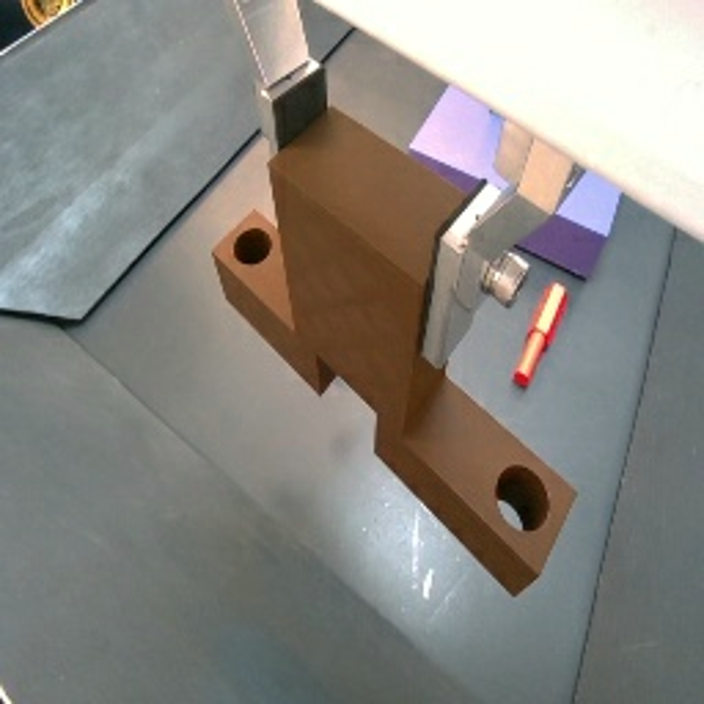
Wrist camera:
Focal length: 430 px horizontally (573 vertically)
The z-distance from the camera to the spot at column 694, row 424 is 14 in.
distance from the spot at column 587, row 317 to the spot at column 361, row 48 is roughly 20 in
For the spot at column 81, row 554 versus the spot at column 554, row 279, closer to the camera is the spot at column 81, row 554.
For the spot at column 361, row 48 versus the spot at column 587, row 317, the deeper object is the spot at column 361, row 48.
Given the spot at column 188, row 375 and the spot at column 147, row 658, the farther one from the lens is the spot at column 188, row 375.
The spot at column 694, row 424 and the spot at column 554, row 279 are 7 in apart.
